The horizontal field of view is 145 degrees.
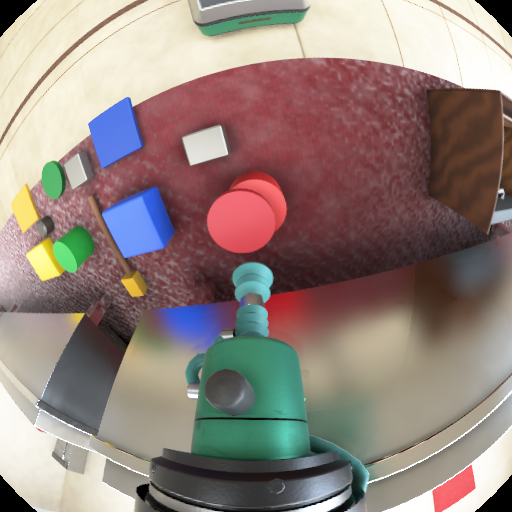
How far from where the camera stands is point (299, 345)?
0.168 meters

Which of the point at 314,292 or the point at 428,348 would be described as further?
the point at 314,292

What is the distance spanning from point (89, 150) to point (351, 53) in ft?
3.851

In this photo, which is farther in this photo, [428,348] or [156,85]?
[156,85]

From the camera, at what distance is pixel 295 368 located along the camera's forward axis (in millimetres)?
64

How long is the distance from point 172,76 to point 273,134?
37.14 inches

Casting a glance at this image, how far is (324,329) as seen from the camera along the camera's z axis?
17.6 cm

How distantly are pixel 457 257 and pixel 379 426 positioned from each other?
0.254 meters

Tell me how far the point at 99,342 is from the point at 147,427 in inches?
10.58

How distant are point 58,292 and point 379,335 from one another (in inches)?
29.31

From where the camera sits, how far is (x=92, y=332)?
0.276m

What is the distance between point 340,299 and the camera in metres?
0.200

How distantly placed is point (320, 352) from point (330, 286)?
0.084m

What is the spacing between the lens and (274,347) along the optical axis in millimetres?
65

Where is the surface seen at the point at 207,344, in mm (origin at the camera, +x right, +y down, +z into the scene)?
(-49, 90, 189)

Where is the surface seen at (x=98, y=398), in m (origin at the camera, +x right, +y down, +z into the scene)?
(-0.292, 0.265, 0.228)

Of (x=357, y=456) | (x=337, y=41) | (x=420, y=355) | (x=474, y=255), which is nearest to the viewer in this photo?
(x=357, y=456)

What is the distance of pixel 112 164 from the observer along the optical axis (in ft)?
0.756

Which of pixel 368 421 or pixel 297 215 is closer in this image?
pixel 368 421

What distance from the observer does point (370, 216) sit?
281 mm

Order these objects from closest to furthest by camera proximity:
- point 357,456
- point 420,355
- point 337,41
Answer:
point 357,456 < point 420,355 < point 337,41

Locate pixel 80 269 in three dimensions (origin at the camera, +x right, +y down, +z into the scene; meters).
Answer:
(-0.402, 0.031, 0.343)

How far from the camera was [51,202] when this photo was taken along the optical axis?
25.0 cm
